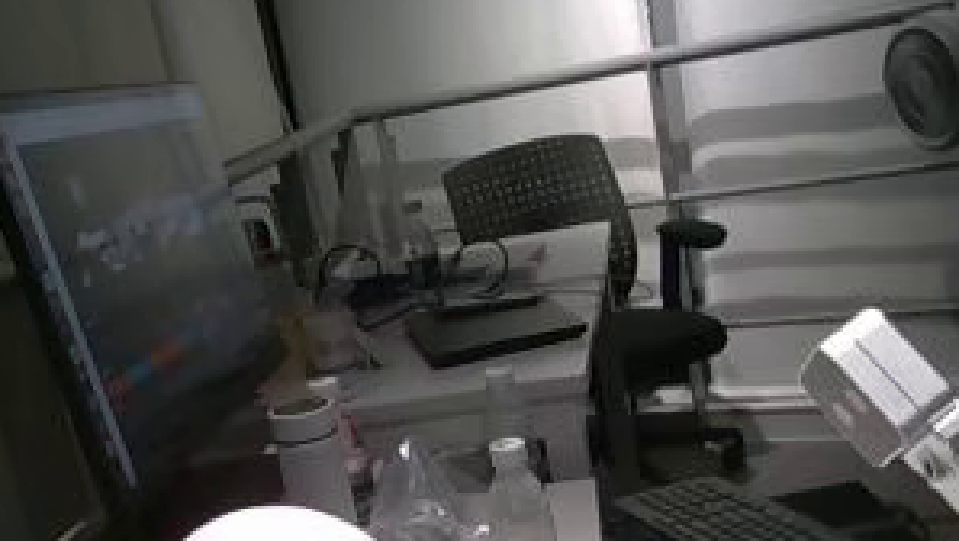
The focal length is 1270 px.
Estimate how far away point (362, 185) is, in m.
3.357
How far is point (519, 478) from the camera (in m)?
1.123
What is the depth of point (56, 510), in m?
1.436
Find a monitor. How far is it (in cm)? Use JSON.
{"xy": [104, 181], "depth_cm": 121.0}
